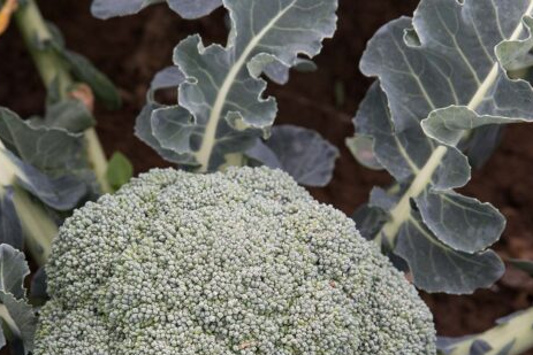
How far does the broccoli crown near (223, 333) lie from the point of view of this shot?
24.3 in
